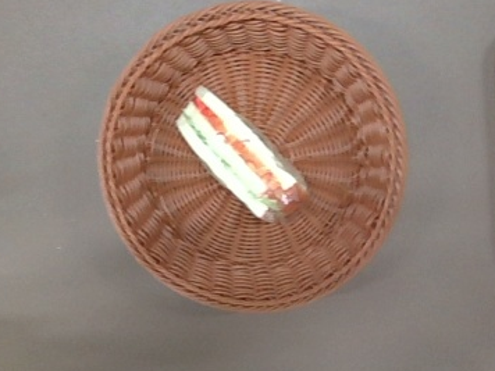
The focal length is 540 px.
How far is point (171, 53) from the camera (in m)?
0.490
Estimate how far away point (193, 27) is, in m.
0.472
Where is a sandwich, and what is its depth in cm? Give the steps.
Location: (239, 153)
Opposite edges: (215, 177), (258, 134)
Span in pixels = sqrt((258 - 215)^2 + (177 - 134)^2) = 61 px
Real span: about 5.4 cm
Distance = focal length * real span / span in pixels = 540 * 5.4 / 61 = 47.8 cm
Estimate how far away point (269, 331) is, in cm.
62.2
